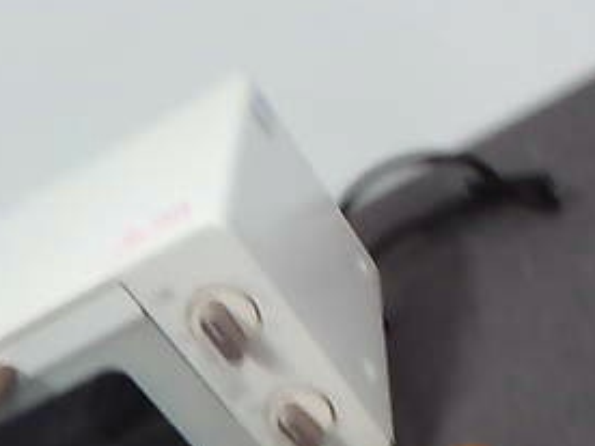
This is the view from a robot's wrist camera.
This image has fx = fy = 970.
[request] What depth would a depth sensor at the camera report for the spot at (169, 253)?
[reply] I'd say 46.7 centimetres.
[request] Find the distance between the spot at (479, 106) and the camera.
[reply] About 84.4 centimetres.
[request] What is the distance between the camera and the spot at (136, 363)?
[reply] I'd say 50.0 centimetres.
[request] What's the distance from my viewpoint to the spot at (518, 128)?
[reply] It's roughly 84.9 centimetres from the lens.
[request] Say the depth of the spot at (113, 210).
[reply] Around 55.2 centimetres.
